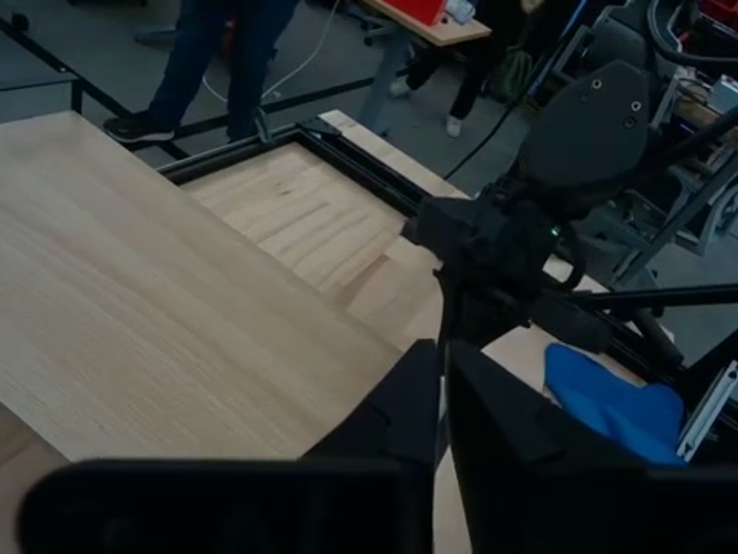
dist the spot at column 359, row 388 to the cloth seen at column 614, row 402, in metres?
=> 0.482 m.
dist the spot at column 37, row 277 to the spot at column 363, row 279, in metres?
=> 0.397 m.
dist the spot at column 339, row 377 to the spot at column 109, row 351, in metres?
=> 0.139 m.
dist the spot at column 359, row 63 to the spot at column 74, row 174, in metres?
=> 4.020 m.
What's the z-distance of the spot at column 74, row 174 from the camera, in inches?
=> 15.2 in.
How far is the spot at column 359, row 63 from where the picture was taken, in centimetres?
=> 405.1 cm.
